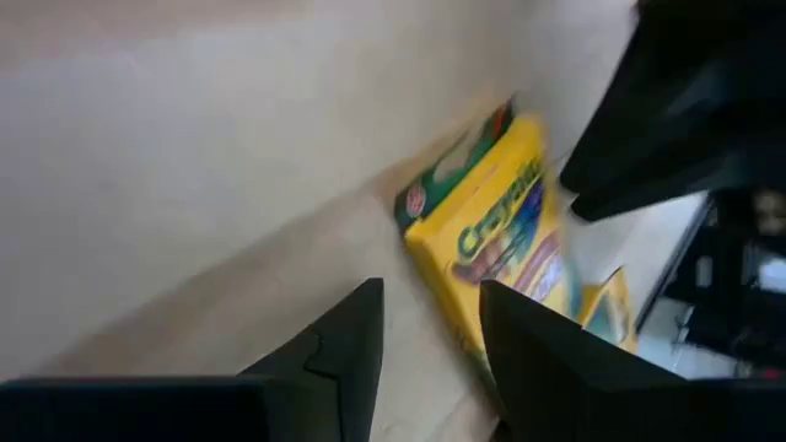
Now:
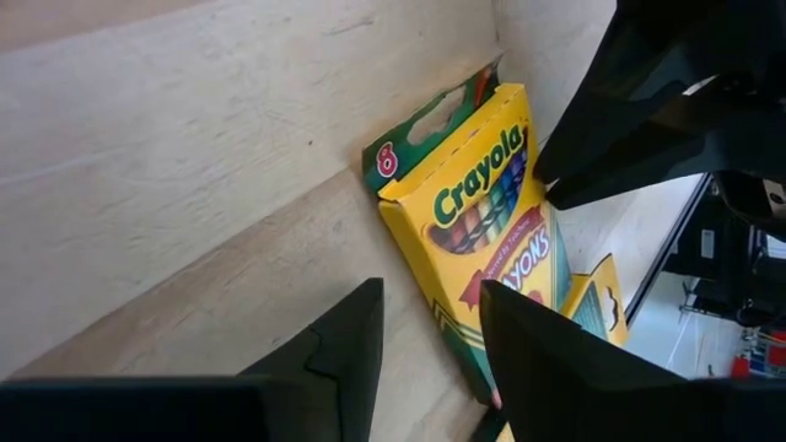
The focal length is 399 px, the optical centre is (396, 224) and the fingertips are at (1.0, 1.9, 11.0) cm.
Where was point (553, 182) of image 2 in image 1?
[575, 196]
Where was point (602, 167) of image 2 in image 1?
[627, 182]
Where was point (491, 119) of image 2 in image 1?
[509, 154]
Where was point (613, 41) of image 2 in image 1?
[632, 60]
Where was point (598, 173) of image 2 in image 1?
[623, 187]
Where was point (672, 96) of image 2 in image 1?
[699, 116]
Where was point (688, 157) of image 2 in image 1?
[709, 174]
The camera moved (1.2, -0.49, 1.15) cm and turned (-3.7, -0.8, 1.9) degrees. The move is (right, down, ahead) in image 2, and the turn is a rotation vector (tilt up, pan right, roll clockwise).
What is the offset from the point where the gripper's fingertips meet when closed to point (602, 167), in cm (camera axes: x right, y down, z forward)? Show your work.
Match in image 1: (627, 182)
Lens distortion: too large to triangulate
Estimated depth ≈ 14.8 cm
Right of the camera = (x − centre x) × depth ÷ focal length = (602 − 396) × 14.8 ÷ 399 = 7.6 cm
Down from the camera = (y − centre y) × depth ÷ focal length = (167 − 224) × 14.8 ÷ 399 = -2.1 cm
From the fingertips = (right, down, depth) − fingertips = (7.6, -2.1, 14.8) − (1.0, 1.9, 11.0) = (6.6, -4.0, 3.8) cm
Would the fingertips close on that exact spot? no
